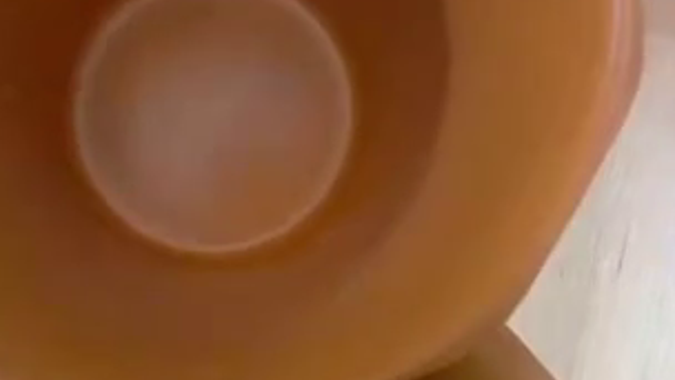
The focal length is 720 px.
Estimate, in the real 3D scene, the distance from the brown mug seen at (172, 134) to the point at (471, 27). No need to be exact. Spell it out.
seven centimetres
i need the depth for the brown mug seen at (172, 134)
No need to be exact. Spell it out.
fifteen centimetres
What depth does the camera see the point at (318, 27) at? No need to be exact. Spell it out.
fifteen centimetres
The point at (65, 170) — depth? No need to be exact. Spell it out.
thirteen centimetres
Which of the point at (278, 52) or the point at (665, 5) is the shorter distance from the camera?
the point at (278, 52)
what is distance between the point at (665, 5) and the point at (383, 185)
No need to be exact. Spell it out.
twenty-six centimetres
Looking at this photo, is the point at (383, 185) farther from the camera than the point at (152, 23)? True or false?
false
